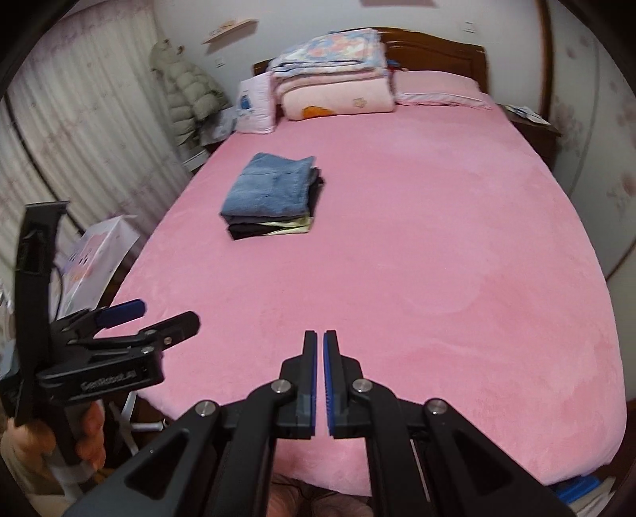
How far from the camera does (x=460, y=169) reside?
69.0 cm

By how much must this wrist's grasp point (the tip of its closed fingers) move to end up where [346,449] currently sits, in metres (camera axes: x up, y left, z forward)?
(-0.262, -0.046, 0.205)

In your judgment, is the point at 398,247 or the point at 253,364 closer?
the point at 253,364

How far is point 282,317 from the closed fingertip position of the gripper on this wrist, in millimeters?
404

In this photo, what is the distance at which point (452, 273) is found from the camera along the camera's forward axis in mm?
482

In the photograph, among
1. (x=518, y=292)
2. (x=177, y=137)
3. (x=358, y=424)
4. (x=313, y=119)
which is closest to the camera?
(x=358, y=424)

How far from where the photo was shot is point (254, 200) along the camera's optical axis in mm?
620

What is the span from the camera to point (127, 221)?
0.968 metres

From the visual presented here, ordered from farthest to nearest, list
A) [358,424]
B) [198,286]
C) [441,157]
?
[441,157] > [198,286] > [358,424]

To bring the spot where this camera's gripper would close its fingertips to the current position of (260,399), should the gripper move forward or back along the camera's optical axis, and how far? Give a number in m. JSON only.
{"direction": "back", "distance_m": 0.056}

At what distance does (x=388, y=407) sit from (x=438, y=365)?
1.267ft

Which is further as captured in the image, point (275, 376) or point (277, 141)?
point (277, 141)

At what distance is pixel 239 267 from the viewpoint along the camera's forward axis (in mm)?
645

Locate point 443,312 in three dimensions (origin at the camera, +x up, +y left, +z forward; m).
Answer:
(-0.077, -0.252, 0.439)

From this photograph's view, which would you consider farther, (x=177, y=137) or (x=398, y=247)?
(x=177, y=137)

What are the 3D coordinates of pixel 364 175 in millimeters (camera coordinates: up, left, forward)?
(332, -156, 763)

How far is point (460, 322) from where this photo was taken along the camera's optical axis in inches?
16.44

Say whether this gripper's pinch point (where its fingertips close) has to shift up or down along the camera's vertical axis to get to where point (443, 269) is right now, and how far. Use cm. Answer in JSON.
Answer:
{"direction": "up", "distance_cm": 4.6}

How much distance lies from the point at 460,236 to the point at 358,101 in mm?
980

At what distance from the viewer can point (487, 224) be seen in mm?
538

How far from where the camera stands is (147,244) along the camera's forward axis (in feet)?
2.918

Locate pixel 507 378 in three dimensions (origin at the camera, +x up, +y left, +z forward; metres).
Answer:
(-0.196, -0.354, 0.321)

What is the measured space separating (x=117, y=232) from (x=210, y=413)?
131.3cm

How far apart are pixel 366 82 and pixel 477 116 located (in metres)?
0.647

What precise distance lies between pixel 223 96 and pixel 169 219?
1.394 metres

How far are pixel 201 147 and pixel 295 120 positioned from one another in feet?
3.537

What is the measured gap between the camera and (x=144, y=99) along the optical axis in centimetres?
119.8
